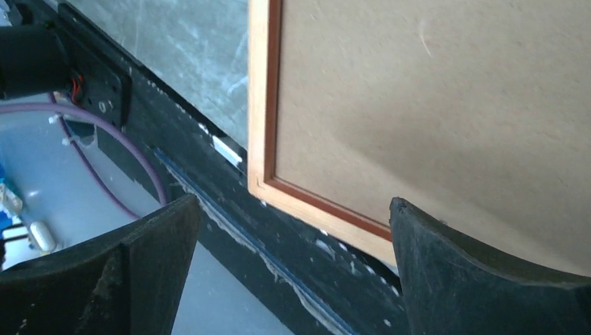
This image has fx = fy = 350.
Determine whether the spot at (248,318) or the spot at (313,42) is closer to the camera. The spot at (313,42).
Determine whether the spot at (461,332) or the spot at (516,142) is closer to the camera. The spot at (461,332).
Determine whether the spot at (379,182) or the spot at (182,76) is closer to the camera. The spot at (379,182).
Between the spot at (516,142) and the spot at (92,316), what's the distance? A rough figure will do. 0.15m.
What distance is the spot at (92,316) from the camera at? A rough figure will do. 0.08m.
